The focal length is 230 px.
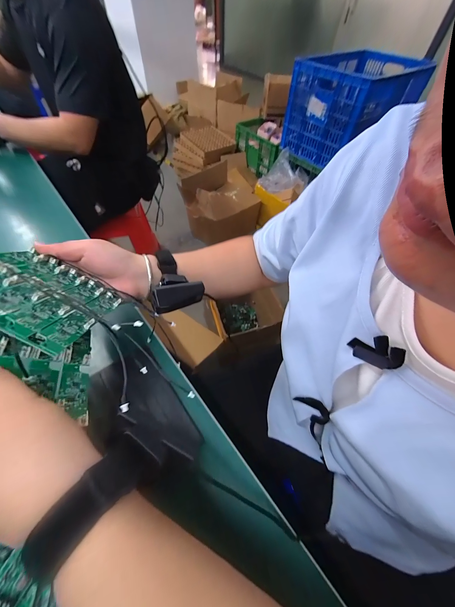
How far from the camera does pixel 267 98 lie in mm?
1496

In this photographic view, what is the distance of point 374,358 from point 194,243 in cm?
146.9

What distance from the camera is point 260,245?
38.0cm

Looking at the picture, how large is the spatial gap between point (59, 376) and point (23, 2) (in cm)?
90.6

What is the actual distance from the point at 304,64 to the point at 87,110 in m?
1.051

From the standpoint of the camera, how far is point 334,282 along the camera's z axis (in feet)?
0.801

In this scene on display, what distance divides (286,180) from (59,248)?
1370 millimetres

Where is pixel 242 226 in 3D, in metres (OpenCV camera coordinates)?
(0.093, -0.479, 1.458)

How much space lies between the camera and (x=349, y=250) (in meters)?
0.232

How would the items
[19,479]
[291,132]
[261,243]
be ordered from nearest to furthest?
1. [19,479]
2. [261,243]
3. [291,132]

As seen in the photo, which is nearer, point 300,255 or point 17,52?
point 300,255

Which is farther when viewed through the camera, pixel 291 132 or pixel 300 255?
pixel 291 132

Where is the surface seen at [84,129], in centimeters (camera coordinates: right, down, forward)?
(-39.1, -47.8, 63.9)

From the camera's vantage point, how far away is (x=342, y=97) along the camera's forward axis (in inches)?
40.66

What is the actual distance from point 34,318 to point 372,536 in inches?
17.61

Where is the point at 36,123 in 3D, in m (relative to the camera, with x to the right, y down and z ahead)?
(-0.507, -0.478, 0.621)

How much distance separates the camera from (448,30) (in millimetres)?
1630

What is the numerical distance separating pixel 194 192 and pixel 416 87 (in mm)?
1180

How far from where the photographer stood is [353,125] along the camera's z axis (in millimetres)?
1092

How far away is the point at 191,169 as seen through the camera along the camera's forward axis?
176.2 centimetres

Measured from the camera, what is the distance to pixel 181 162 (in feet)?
5.671

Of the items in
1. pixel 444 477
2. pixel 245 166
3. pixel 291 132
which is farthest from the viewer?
pixel 245 166

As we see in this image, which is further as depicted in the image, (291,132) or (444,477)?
(291,132)
